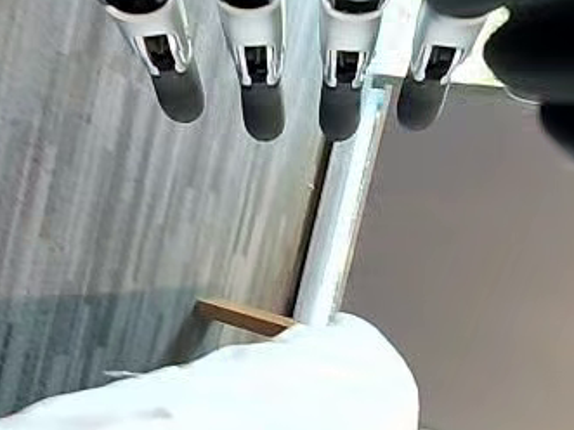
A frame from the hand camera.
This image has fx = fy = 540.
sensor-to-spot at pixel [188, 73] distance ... 155 millimetres
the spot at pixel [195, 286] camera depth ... 1275 millimetres
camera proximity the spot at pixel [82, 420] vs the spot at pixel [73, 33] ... The spot at pixel [82, 420]
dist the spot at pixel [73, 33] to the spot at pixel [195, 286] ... 609 millimetres
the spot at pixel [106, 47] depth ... 918 millimetres
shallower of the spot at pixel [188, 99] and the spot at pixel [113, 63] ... The spot at pixel [188, 99]
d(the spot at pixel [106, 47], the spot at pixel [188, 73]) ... 836 millimetres
